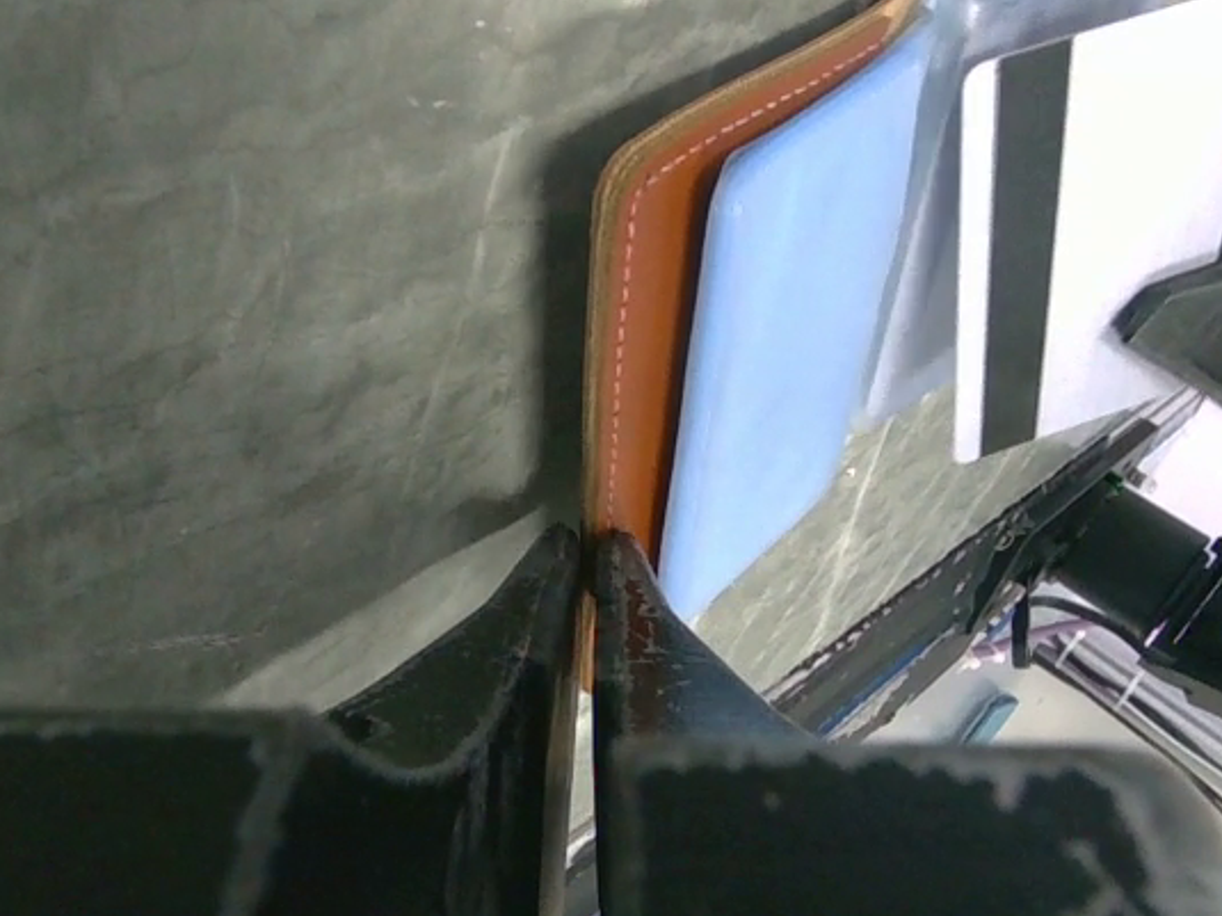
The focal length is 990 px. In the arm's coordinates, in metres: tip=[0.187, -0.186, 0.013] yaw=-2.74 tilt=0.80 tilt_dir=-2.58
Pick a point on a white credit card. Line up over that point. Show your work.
White credit card: pixel (1108, 113)
Spot straight below the gripper: (536, 496)
Offset right in the image ≈ 0.094 m
Offset up in the image ≈ 0.045 m
Image right, in the arm's axes = (cos(yaw), sin(yaw)) = (cos(-2.74), sin(-2.74)) = (-0.920, -0.391)
Image up, in the arm's axes = (-sin(yaw), cos(yaw)) = (0.391, -0.920)
Move = offset right · image right + offset up · image up = 0.094 · (-0.920, -0.391) + 0.045 · (0.391, -0.920) = (-0.069, -0.078) m
Goal = tip + move = (0.187, -0.186) + (-0.069, -0.078) = (0.118, -0.264) m
Length of the move = √((-0.069)² + (-0.078)²) = 0.104 m
Already lined up (within 0.02 m)? 0.104 ≥ 0.02, so no
